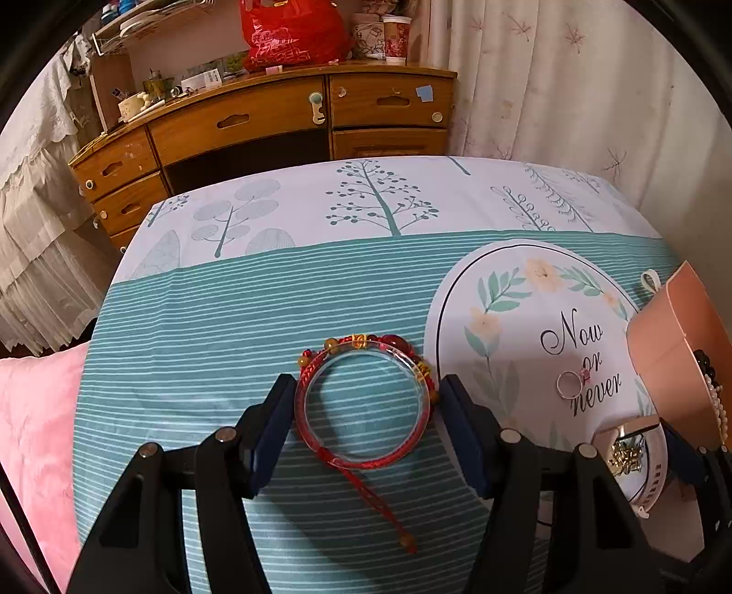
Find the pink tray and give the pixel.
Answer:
(676, 347)

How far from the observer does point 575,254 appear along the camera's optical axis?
18.2cm

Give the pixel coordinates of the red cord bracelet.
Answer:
[363, 403]

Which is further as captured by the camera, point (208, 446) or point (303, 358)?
point (303, 358)

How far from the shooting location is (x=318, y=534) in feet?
0.283

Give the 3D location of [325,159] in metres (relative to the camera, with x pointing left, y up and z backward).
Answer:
(0.109, 0.418, -0.699)

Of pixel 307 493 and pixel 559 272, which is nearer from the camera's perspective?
pixel 307 493

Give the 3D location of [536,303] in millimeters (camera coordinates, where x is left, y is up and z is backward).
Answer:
(-108, 4, -153)

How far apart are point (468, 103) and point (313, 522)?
0.825 meters

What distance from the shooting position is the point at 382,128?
64.9 centimetres

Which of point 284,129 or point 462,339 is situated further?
point 284,129

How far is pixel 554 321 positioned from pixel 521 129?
484mm

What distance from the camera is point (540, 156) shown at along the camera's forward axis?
1.362 feet

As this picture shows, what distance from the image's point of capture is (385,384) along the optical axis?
0.127m

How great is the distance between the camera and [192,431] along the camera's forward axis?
109 millimetres

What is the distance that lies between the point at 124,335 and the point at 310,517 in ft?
0.537

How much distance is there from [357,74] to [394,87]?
0.331 ft

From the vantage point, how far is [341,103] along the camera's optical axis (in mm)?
567

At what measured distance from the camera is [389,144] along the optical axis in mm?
685
